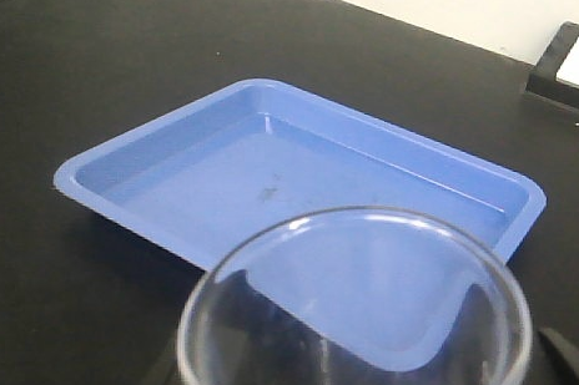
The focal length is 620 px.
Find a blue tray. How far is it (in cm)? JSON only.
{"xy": [260, 153], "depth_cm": 57.8}
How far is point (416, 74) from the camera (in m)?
0.773
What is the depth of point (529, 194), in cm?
52.3
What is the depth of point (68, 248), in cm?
44.9
